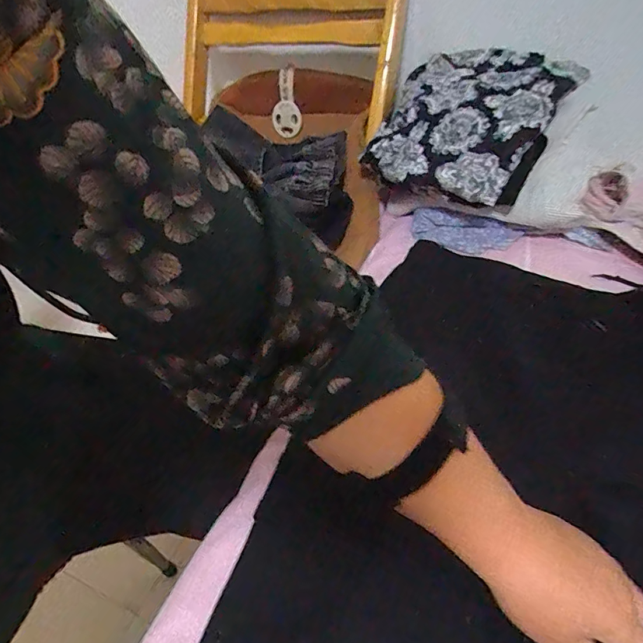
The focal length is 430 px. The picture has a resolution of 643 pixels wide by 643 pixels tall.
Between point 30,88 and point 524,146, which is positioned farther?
point 524,146

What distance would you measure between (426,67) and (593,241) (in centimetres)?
34.3

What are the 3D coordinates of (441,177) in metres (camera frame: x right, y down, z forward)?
(0.156, -0.188, 0.554)

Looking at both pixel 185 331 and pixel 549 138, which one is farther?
pixel 549 138

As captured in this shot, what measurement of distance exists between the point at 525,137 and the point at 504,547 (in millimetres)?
499

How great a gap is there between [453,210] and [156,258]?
1.682 ft

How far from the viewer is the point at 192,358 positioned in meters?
0.206

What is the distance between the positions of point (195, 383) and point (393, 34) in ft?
2.097

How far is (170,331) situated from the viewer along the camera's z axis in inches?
8.10

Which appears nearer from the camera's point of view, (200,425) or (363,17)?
(200,425)

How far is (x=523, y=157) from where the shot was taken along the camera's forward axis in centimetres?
53.6

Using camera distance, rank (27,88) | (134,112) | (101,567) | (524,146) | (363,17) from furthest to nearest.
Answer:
(101,567) > (363,17) > (524,146) > (134,112) > (27,88)

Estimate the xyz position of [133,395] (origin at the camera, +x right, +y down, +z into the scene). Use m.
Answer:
(-0.231, 0.091, 0.524)

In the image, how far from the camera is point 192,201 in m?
0.160

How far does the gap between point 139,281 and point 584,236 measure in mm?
591

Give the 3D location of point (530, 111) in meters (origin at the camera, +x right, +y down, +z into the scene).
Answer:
(0.270, -0.271, 0.550)

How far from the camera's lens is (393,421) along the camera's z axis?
8.45 inches

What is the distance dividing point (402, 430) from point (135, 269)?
0.144 metres

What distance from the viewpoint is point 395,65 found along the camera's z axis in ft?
2.148

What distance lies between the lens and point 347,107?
77.1 centimetres

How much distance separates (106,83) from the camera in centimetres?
13.8

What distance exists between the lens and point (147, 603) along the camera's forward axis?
0.712 metres

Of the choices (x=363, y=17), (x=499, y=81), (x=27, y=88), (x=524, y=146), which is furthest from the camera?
(x=363, y=17)
